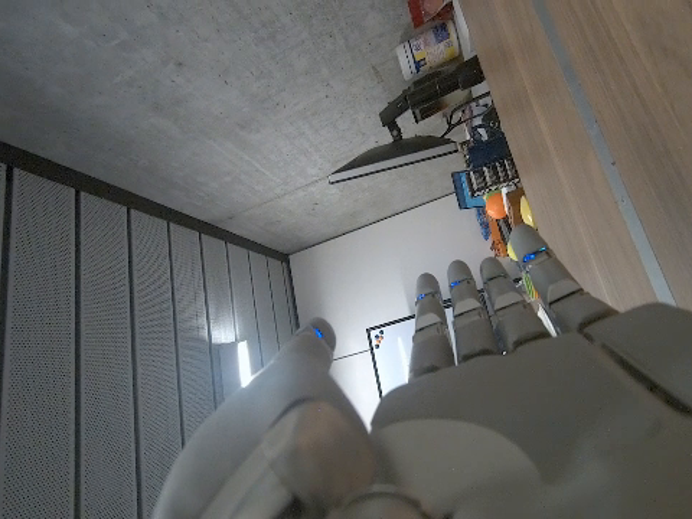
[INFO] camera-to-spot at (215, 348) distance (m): 1.85
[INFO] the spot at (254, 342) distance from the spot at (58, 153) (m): 1.21
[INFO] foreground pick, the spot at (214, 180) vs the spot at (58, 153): spot at (58, 153)
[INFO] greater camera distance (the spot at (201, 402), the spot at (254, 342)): spot at (254, 342)
